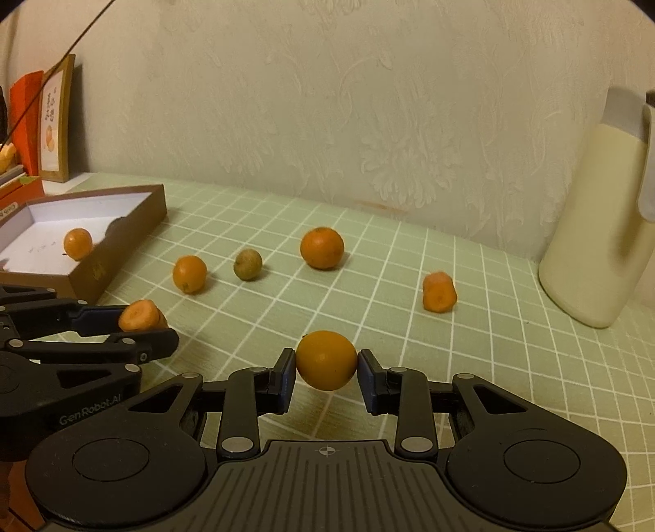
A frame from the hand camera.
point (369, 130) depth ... 0.38 m.
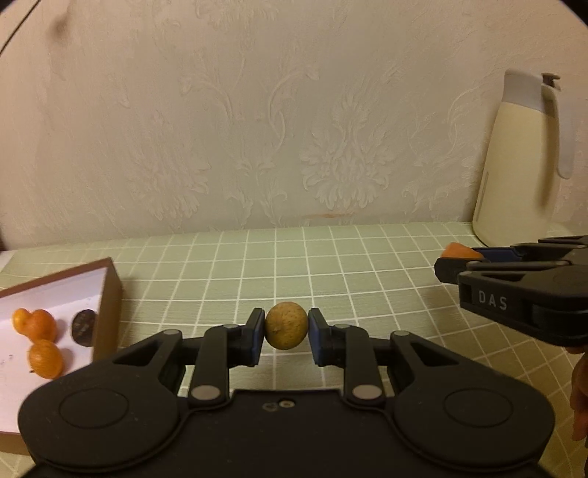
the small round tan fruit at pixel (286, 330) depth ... 0.14 m.
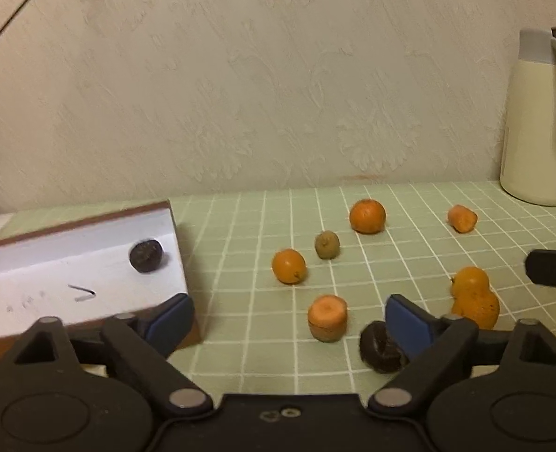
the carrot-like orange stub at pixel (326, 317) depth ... 0.24 m.
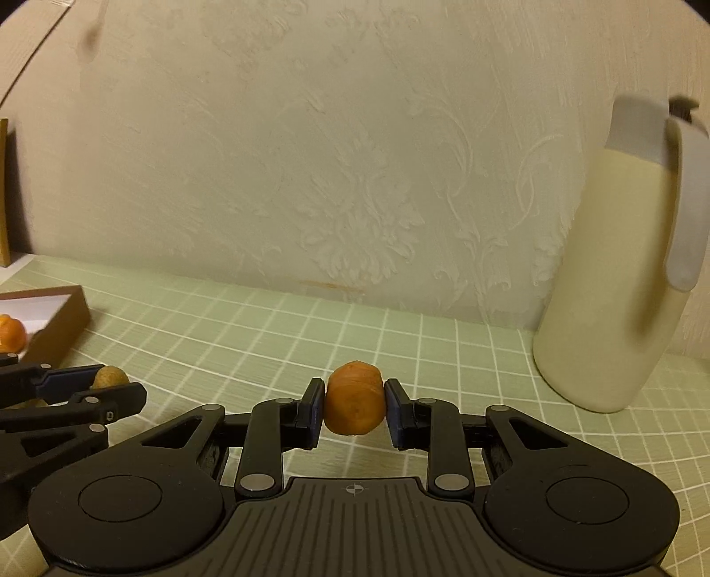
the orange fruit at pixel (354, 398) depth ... 0.13 m.
